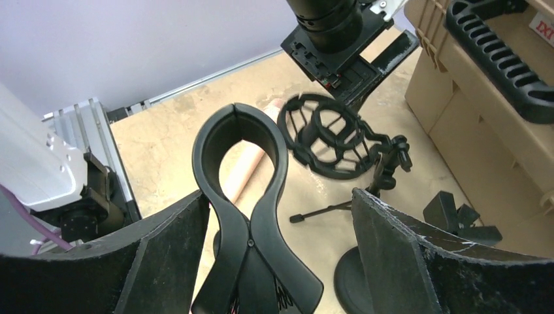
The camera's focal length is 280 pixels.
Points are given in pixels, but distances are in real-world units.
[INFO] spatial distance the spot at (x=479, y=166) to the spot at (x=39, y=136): 0.532 m
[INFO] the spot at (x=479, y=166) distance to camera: 0.403 m
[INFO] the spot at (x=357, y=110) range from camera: 0.353 m
